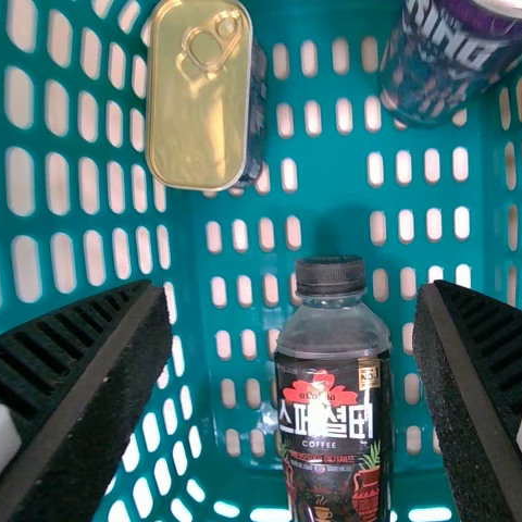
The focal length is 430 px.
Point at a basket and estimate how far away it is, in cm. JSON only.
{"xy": [447, 201], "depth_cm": 27.1}
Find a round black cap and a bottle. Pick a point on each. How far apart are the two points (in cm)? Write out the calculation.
Round black cap: pixel (324, 274), depth ≈ 22.6 cm
Bottle: pixel (334, 345), depth ≈ 22.0 cm
Difference in the image plane ≈ 3.7 cm
Depth difference = 22.6 − 22.0 = 0.6 cm
Straight-line distance = √(difference in the image plane² + depth difference²) = √(3.7² + 0.6²) = 3.7 cm
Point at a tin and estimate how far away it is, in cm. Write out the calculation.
Position in the image: (206, 102)
Opposite edges: (148, 93), (266, 96)
Size in the image = √((266 − 148)² + (96 − 93)²) = 118 px
True size ≈ 6.5 cm
Distance = focal length × true size / size in the image = 430 × 6.5 / 118 = 23.7 cm
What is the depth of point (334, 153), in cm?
27.2
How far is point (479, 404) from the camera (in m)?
0.076
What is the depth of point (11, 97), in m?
0.157
